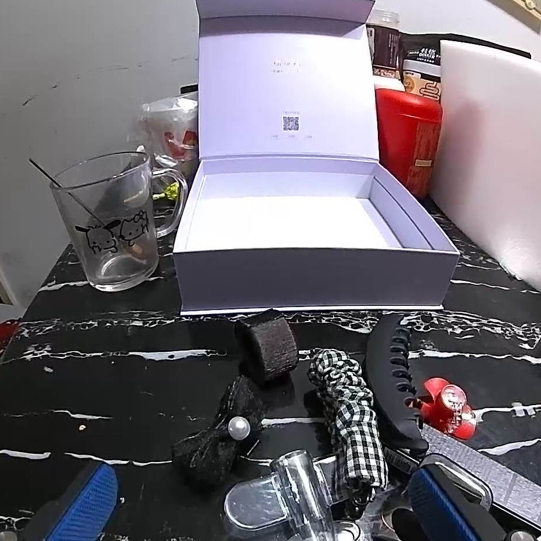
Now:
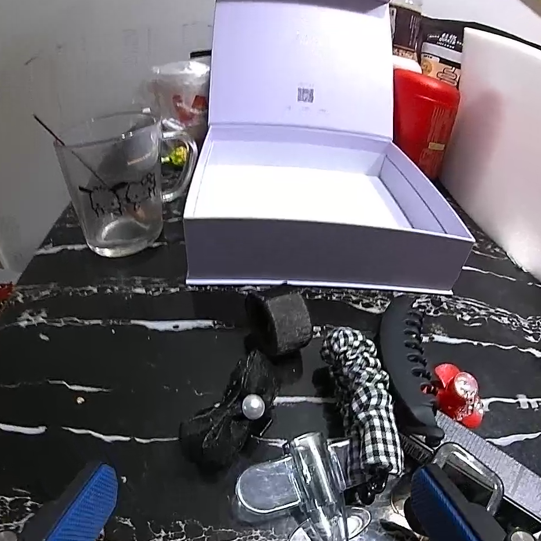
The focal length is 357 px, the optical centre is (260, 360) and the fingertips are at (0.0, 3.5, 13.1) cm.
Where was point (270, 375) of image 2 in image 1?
[256, 398]
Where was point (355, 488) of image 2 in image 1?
[343, 503]
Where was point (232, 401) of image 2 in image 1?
[220, 423]
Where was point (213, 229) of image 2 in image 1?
[204, 261]
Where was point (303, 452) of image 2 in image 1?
[291, 470]
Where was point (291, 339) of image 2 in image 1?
[278, 363]
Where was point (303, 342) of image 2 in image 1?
[290, 365]
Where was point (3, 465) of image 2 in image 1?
[10, 488]
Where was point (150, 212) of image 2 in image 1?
[146, 247]
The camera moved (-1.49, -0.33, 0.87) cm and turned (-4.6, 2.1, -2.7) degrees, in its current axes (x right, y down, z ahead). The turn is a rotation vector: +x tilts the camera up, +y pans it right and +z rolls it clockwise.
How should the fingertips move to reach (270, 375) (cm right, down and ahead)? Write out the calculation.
Same point in image 1: (256, 398)
Lens distortion: small
Without the rotation = (256, 398) rotated by (4.6, -2.1, 2.7) degrees = (242, 369)
Parallax in x = 242 - 270 = -28 px
Pixels from centre = 242 - 260 = -18 px
Depth = (focal length * move right - pixels from centre * move ahead) / parallax = (357 * (-1.49) - (-18) * 0.87) / (-28) = (-531.93 - (-15.66)) / (-28) = -516.27 / (-28) = 18.4 cm
Right of the camera = (x - centre x) * depth / focal length = (270 - 260) * 18.4 / 357 = 0.5 cm
Down from the camera = (y - centre y) * depth / focal length = (375 - 360) * 18.4 / 357 = 0.8 cm
Offset = (right, down, depth) - fingertips = (0.5, 0.8, 18.4) - (0.0, 3.5, 13.1) = (0.5, -2.7, 5.3) cm
Between the fingers? no
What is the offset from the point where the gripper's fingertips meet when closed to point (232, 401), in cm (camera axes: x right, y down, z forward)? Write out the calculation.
Same point in image 1: (220, 423)
Lens distortion: small
Without the rotation = (220, 423) rotated by (4.6, -2.1, 2.7) degrees = (205, 392)
Parallax in x = 205 - 232 = -27 px
Pixels from centre = 205 - 260 = -55 px
Depth = (focal length * move right - pixels from centre * move ahead) / parallax = (357 * (-1.49) - (-55) * 0.87) / (-27) = (-531.93 - (-47.85)) / (-27) = -484.08 / (-27) = 17.9 cm
Right of the camera = (x - centre x) * depth / focal length = (232 - 260) * 17.9 / 357 = -1.4 cm
Down from the camera = (y - centre y) * depth / focal length = (401 - 360) * 17.9 / 357 = 2.1 cm
Offset = (right, down, depth) - fingertips = (-1.4, 2.1, 17.9) - (0.0, 3.5, 13.1) = (-1.4, -1.4, 4.8) cm
Between the fingers? no
